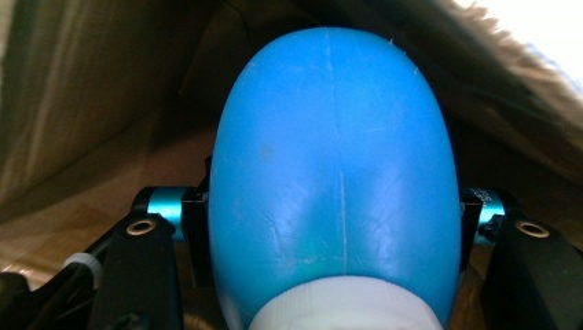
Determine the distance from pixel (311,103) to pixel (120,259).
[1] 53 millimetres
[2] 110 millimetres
[1]
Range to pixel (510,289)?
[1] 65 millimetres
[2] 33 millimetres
[1]
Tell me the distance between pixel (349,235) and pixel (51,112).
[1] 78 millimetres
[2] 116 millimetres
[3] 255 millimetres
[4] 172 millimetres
[1]
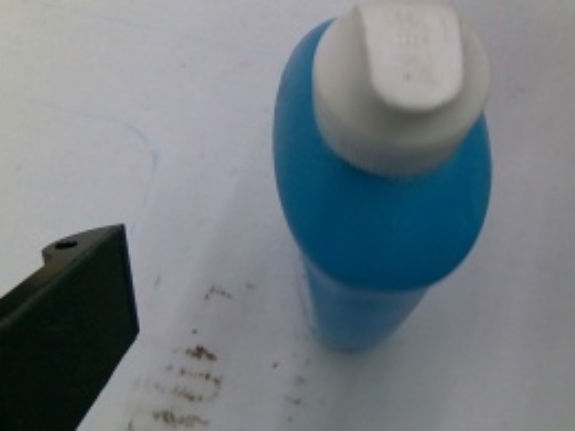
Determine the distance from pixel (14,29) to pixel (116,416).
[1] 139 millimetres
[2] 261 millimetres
[2]
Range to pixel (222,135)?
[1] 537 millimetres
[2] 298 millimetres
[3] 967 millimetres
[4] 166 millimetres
[2]
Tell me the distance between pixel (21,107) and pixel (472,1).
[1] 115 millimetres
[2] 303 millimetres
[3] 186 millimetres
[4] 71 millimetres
[2]
